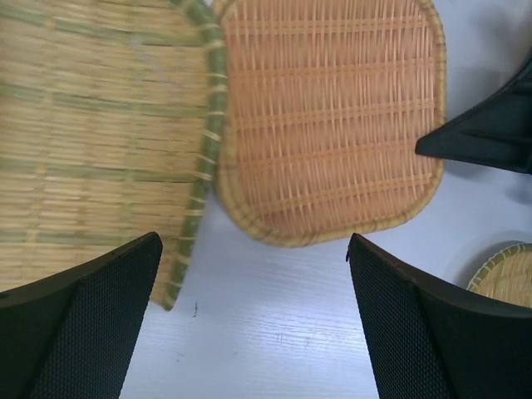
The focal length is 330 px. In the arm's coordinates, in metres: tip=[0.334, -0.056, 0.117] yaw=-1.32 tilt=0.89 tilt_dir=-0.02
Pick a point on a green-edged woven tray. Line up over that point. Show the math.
Green-edged woven tray: at (91, 141)
Spot straight below the gripper: (215, 219)
Offset right in the image ~ -0.083 m
Offset up in the image ~ 0.053 m
Image right, in the arm's axes = (cos(yaw), sin(yaw)) = (cos(-1.32), sin(-1.32)) = (0.248, -0.969)
Image up, in the arm's axes = (-sin(yaw), cos(yaw)) = (0.969, 0.248)
Move = offset right * image right + offset up * image up = -0.083 * (0.248, -0.969) + 0.053 * (0.969, 0.248) = (0.031, 0.094) m
Goal = tip + move = (0.334, -0.056) + (0.031, 0.094) = (0.365, 0.038) m
Length of the move = sqrt(0.031**2 + 0.094**2) = 0.099 m
Lined up already (within 0.02 m)? 0.099 >= 0.02, so no
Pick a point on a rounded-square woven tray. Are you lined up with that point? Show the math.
Rounded-square woven tray: at (332, 116)
Spot straight below the gripper: (215, 219)
Offset right in the image ~ 0.089 m
Offset up in the image ~ 0.081 m
Image right, in the arm's axes = (cos(yaw), sin(yaw)) = (cos(-1.32), sin(-1.32)) = (0.248, -0.969)
Image up, in the arm's axes = (-sin(yaw), cos(yaw)) = (0.969, 0.248)
Move = offset right * image right + offset up * image up = 0.089 * (0.248, -0.969) + 0.081 * (0.969, 0.248) = (0.101, -0.066) m
Goal = tip + move = (0.334, -0.056) + (0.101, -0.066) = (0.435, -0.122) m
Length of the move = sqrt(0.101**2 + (-0.066)**2) = 0.121 m
Lined up (within 0.02 m)? 0.121 >= 0.02, so no
